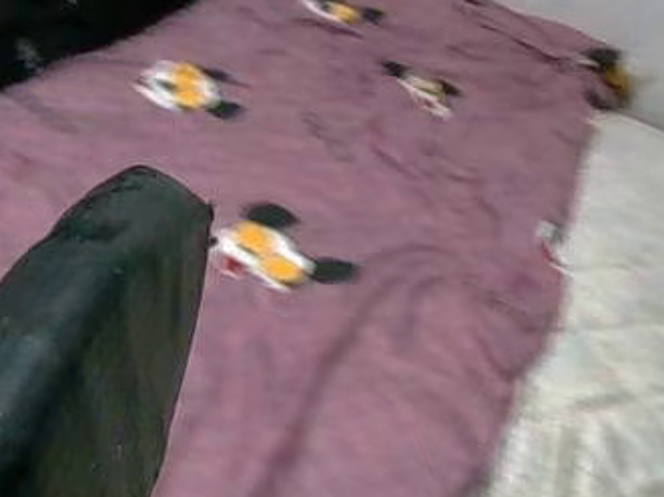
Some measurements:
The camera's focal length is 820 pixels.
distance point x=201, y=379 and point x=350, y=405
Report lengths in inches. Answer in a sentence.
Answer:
A straight line from point x=201, y=379 to point x=350, y=405 would be 4.3 inches long.
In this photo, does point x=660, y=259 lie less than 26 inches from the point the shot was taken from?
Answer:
no
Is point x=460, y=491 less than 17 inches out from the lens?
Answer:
no
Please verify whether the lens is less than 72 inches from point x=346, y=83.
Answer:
yes
